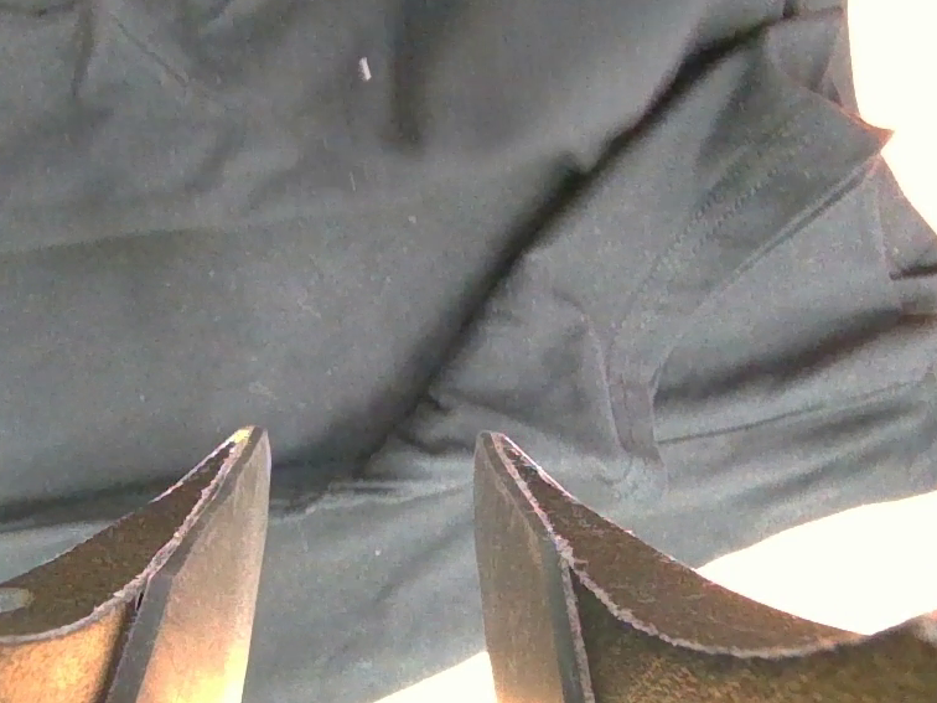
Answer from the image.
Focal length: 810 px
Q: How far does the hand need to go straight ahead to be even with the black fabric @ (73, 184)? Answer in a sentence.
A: Depth-wise, along the approach, the black fabric @ (73, 184) lies in front of the fingers by 7.7 cm.
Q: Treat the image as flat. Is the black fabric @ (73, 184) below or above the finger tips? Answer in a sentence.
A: The black fabric @ (73, 184) appears above the finger tips in the image.
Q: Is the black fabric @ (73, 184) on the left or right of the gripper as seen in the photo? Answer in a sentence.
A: To reach the black fabric @ (73, 184), the hand has to go left.
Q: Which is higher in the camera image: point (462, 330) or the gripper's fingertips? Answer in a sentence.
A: Point (462, 330) is higher in the camera image.
